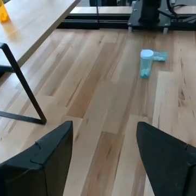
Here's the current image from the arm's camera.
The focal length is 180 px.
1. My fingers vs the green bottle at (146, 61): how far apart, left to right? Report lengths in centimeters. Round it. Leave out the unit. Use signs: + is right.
11
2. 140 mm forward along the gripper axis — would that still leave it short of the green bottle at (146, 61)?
yes
